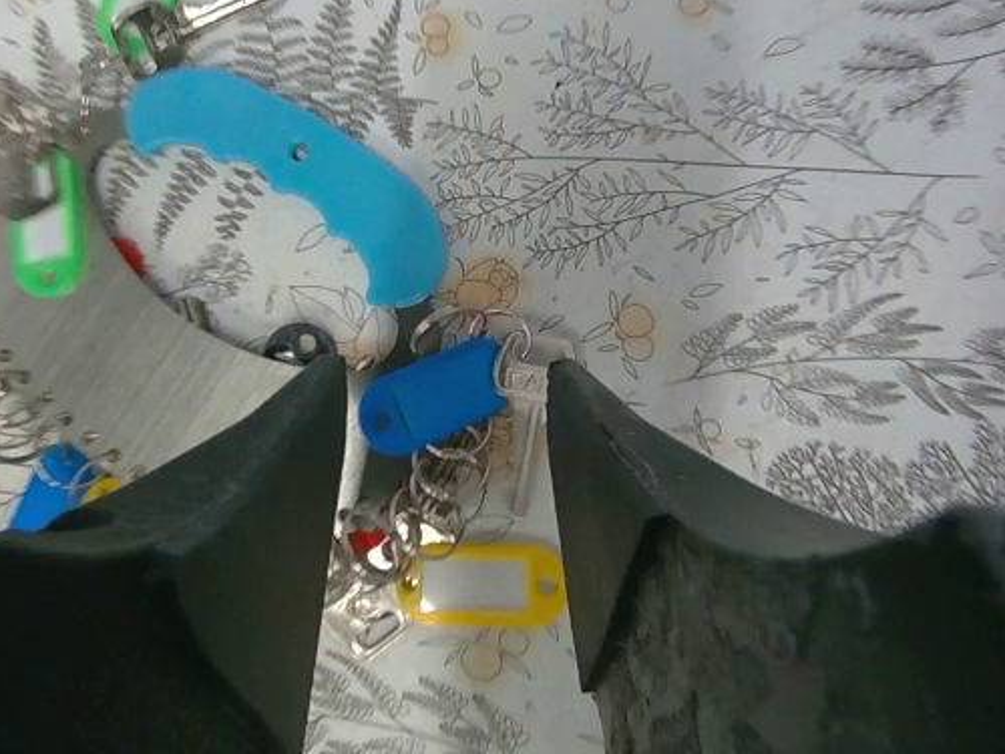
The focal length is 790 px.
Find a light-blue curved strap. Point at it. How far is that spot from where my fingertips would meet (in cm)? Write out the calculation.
Where the fingertips would meet: pixel (445, 379), depth ≈ 14.9 cm
Light-blue curved strap: pixel (208, 109), depth ≈ 24.7 cm
Forward = object depth - fingertip depth = 24.7 - 14.9 = 9.8 cm
Right of the fingertips ≈ -7.5 cm
Down from the fingertips ≈ -7.2 cm
Total distance = √(forward² + right² + down²) = √(9.8² + (-7.5)² + (-7.2)²) = 14.3 cm
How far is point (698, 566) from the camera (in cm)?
6.2
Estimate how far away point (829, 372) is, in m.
0.22
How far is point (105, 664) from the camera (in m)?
0.06
